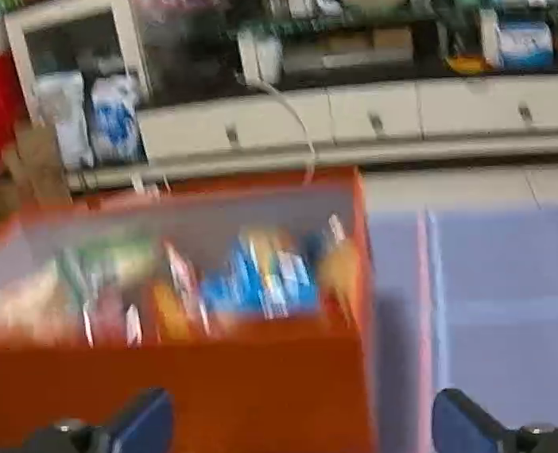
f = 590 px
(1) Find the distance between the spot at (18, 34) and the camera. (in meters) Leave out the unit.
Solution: 1.778
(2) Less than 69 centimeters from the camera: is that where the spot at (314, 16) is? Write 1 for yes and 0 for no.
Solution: 0
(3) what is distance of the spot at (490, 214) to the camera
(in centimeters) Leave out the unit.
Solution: 53.6
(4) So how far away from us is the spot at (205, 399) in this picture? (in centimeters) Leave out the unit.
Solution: 29.5
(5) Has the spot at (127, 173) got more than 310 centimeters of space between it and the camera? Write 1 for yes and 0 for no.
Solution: 0
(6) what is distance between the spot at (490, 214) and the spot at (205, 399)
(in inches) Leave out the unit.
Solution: 13.9
